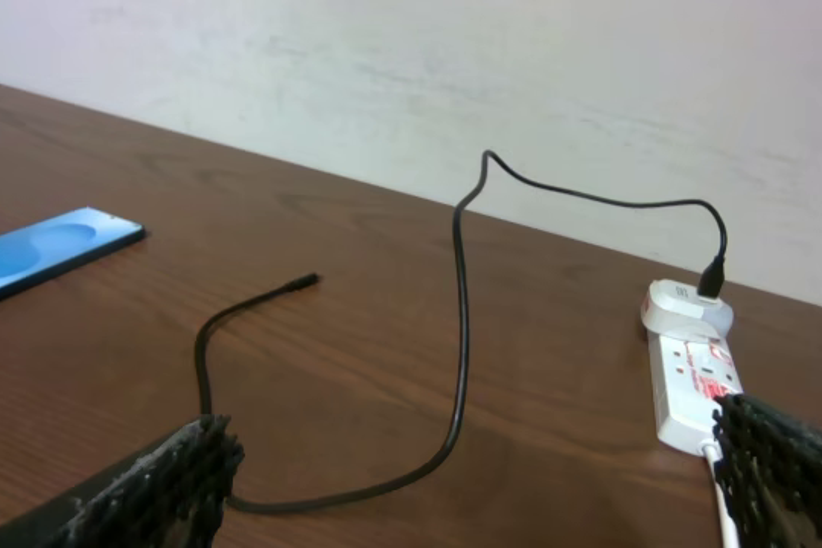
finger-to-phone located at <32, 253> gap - 17.7 inches
